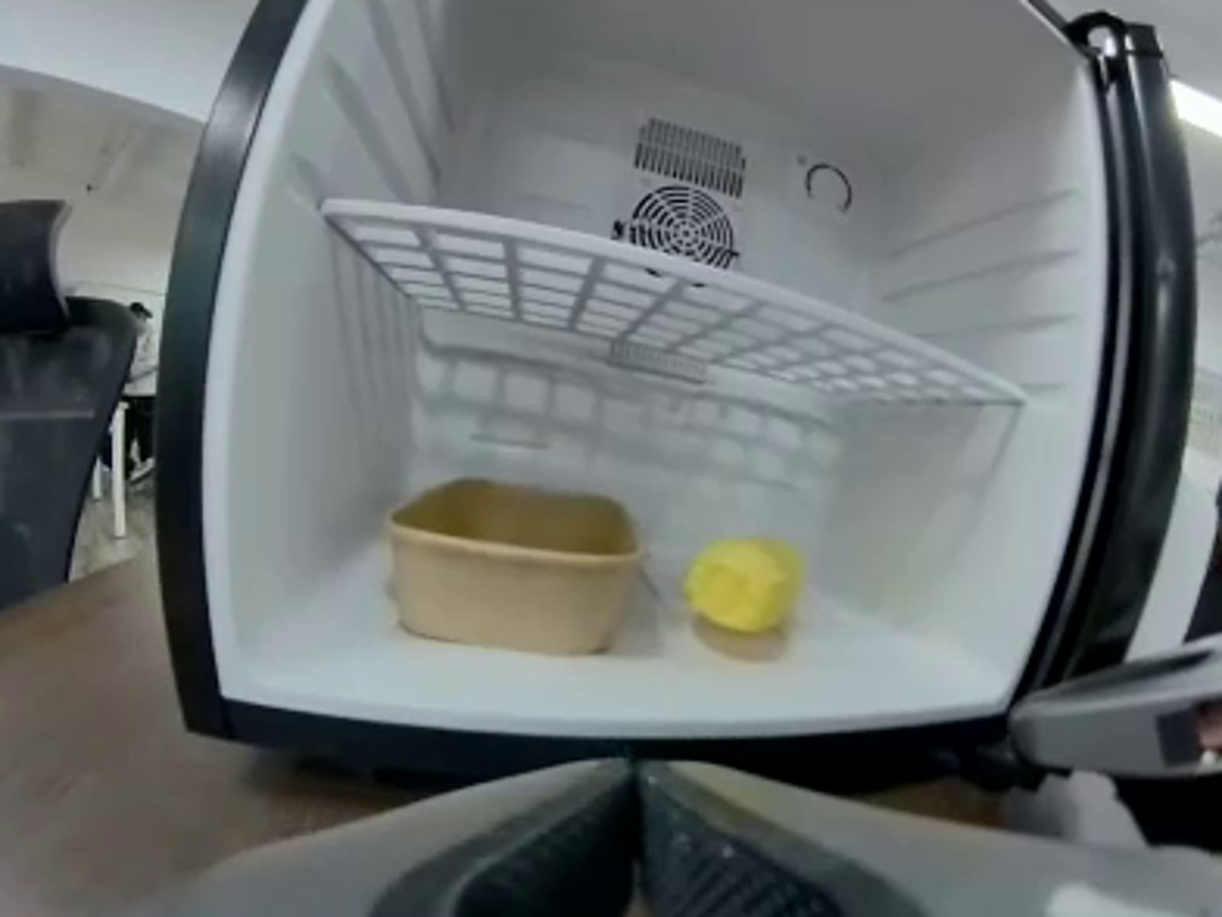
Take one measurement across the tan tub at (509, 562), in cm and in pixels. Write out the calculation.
True size ≈ 10.2 cm
Edge pixels: (391, 551), (635, 581)
Size in the image = √((635 − 391)² + (581 − 551)²) = 246 px
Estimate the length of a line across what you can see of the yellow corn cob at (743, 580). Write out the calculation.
True size ≈ 4.8 cm
Edge pixels: (730, 634), (754, 540)
Size in the image = √((754 − 730)² + (634 − 540)²) = 97 px
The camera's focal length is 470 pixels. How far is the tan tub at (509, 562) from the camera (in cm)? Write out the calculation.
Depth = focal length × true size / size in the image = 470 × 10.2 / 246 = 19.5 cm
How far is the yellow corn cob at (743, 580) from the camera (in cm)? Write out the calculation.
Depth = focal length × true size / size in the image = 470 × 4.8 / 97 = 23.3 cm
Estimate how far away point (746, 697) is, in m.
0.201
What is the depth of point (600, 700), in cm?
18.2
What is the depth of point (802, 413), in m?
0.380
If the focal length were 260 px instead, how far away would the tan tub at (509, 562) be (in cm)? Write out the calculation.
Depth = focal length × true size / size in the image = 260 × 10.2 / 246 = 10.8 cm
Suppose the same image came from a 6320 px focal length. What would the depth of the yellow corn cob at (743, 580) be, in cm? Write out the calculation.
Depth = focal length × true size / size in the image = 6320 × 4.8 / 97 = 312.7 cm
